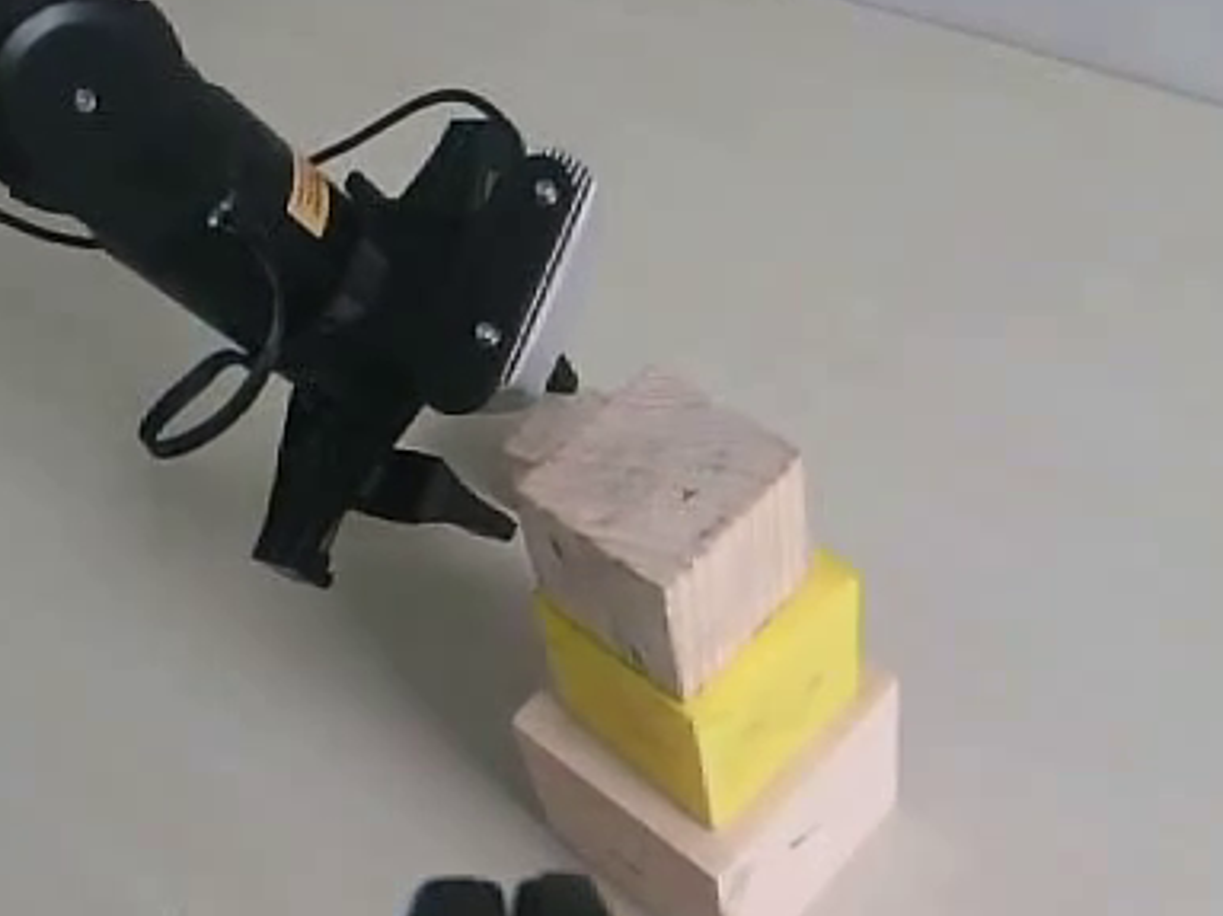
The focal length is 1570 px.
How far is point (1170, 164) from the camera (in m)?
0.66
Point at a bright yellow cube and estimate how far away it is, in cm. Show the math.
Position in the image: (710, 748)
Edge pixels: (579, 717), (860, 676)
Size in pixels = √((860 − 579)² + (717 − 676)²) = 284 px
True size ≈ 7.9 cm
Distance from the camera = focal length × true size ÷ size in pixels = 1570 × 7.9 ÷ 284 = 43.7 cm
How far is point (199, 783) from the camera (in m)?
0.58
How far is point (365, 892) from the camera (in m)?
0.54
